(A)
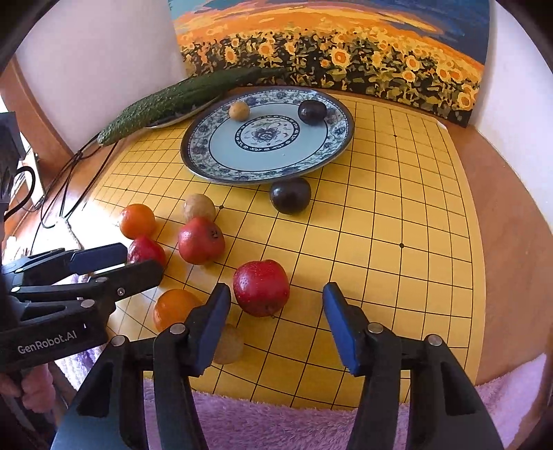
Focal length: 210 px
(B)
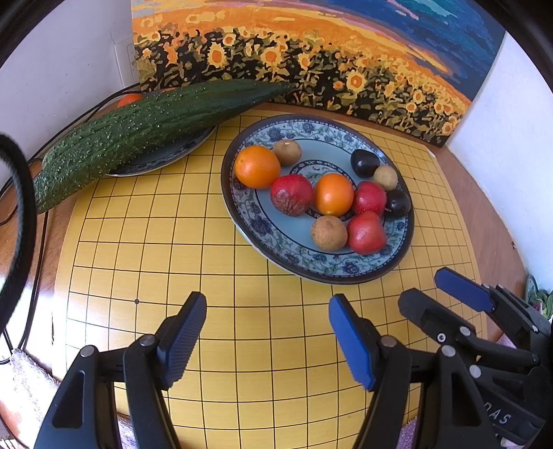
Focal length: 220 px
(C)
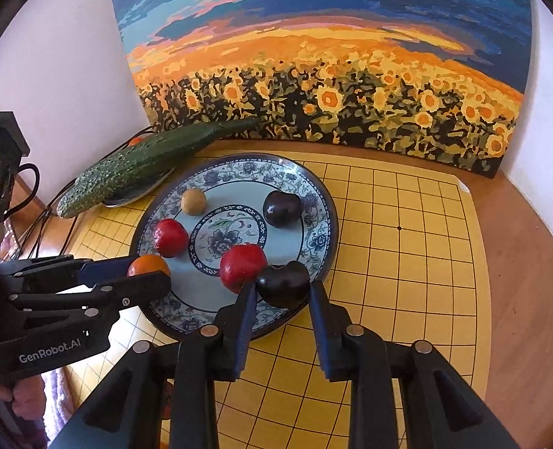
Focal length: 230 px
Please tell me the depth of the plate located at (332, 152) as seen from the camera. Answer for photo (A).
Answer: Depth: 16.2 cm.
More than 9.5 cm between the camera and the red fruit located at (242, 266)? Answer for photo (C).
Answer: Yes.
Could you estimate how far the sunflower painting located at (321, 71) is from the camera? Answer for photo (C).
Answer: I'd say 18.4 cm.
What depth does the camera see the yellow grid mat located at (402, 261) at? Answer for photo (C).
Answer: Looks like 14.9 cm.
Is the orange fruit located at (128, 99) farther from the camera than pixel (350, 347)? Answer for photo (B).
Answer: Yes.
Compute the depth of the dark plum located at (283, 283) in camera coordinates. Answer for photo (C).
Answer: Approximately 11.3 cm.
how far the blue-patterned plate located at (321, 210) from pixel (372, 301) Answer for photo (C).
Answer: Close to 7.8 cm.
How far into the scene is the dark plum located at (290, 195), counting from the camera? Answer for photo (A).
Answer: About 14.1 cm.
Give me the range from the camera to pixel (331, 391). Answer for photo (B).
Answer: Its depth is about 11.9 cm.
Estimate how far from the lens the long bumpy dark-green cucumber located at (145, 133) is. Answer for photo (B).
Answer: 14.0 cm or so.
